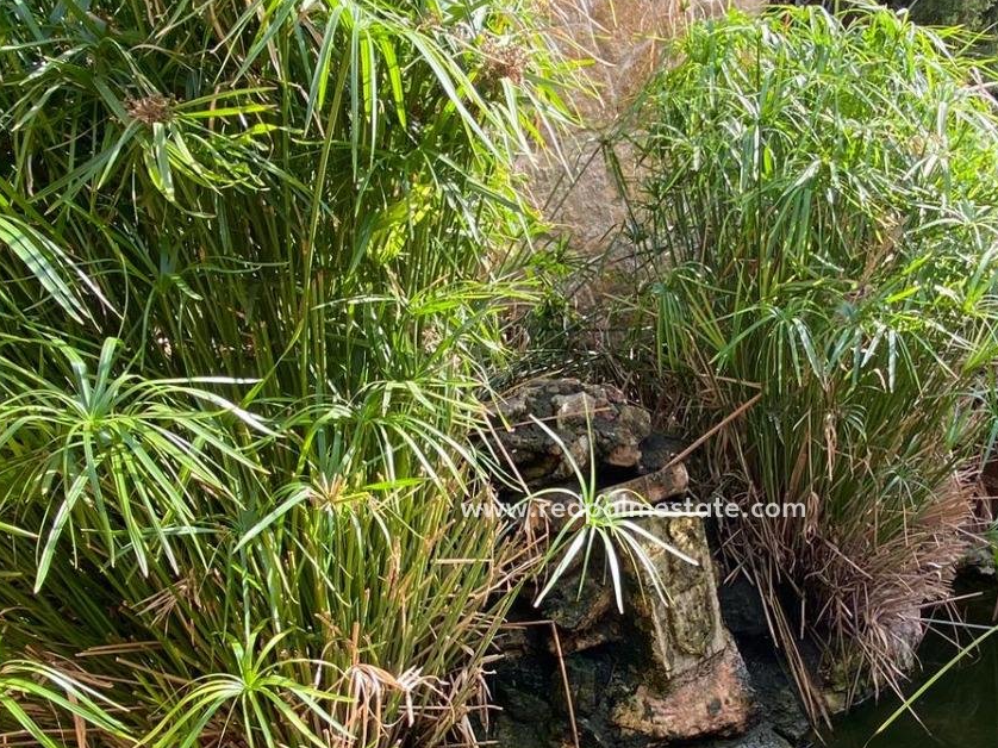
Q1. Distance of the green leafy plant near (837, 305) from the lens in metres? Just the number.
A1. 2.43

